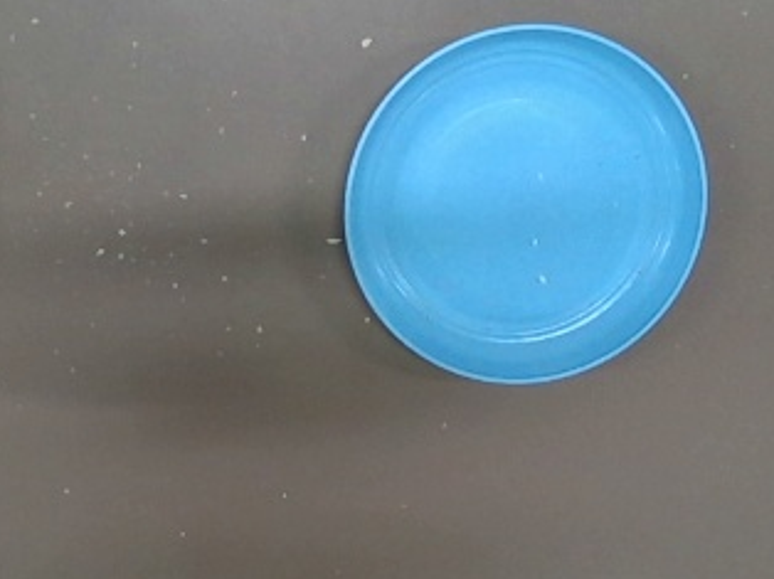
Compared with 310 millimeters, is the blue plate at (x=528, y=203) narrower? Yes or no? yes
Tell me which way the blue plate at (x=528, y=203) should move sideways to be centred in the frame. left
